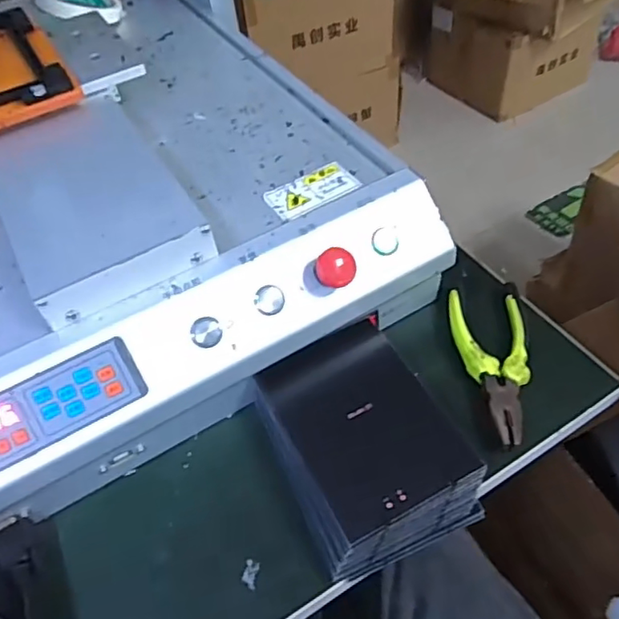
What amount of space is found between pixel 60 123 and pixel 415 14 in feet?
6.201

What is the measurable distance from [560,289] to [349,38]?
2.995ft

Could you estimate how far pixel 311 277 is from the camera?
1.376 feet

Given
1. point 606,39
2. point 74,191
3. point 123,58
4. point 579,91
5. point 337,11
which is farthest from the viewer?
point 606,39

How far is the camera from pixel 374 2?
1548 millimetres

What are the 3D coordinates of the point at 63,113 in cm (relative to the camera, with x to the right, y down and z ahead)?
(-21.2, -17.0, 50.9)

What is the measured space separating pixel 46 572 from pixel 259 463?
158mm

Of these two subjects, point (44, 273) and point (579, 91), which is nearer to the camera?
point (44, 273)

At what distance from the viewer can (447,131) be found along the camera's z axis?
207.1cm

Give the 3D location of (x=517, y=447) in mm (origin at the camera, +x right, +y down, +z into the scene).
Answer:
(149, 99, 413)

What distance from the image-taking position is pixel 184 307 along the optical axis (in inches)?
15.64

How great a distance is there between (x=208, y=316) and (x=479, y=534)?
26.08 inches

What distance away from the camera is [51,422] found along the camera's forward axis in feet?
1.214

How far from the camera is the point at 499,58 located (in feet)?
6.099

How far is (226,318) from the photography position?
405mm

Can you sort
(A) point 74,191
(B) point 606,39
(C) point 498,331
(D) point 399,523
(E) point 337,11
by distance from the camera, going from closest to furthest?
(D) point 399,523
(A) point 74,191
(C) point 498,331
(E) point 337,11
(B) point 606,39

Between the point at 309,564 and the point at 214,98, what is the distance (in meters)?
0.419

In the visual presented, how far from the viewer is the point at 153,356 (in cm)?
39.1

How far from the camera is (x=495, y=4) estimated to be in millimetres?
1783

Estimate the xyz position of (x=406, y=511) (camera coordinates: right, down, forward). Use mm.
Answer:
(61, 127, 366)

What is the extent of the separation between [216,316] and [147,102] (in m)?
0.275

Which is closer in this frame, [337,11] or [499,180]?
[337,11]

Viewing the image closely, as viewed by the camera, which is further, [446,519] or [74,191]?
[74,191]
